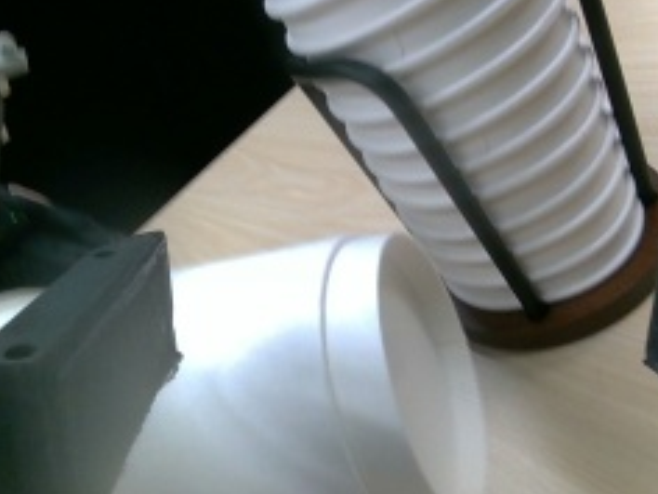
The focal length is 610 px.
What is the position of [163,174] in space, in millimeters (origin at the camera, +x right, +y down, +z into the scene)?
(-346, -153, 1281)

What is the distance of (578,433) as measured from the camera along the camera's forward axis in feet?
0.63

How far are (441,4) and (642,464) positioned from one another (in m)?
0.14

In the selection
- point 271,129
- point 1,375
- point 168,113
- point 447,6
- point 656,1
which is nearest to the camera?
point 1,375

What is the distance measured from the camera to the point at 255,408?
126 millimetres

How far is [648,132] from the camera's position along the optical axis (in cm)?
27.4

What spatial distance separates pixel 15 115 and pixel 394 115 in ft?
3.71

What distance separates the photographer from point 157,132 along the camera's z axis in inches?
49.80

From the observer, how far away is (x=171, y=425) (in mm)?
129

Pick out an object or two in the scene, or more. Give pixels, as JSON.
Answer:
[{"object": "black wire holder", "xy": [480, 224]}]

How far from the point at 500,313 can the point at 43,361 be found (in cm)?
18.7

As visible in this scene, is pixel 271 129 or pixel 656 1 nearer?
pixel 656 1

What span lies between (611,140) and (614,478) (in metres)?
0.11

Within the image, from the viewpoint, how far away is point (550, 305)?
8.53 inches

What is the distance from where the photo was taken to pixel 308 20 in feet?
0.56

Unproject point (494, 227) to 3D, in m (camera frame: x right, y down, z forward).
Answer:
(0.055, -0.007, 0.199)

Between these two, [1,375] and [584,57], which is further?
[584,57]

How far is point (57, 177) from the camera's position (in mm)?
1168
